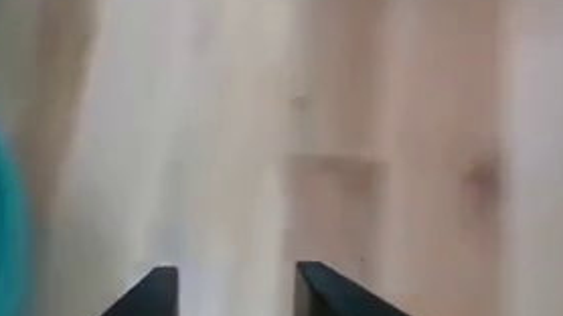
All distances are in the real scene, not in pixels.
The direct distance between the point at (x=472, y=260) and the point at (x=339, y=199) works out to 5.2 centimetres.
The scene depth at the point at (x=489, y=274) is 24.9 centimetres.
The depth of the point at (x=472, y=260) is 25.1 centimetres.
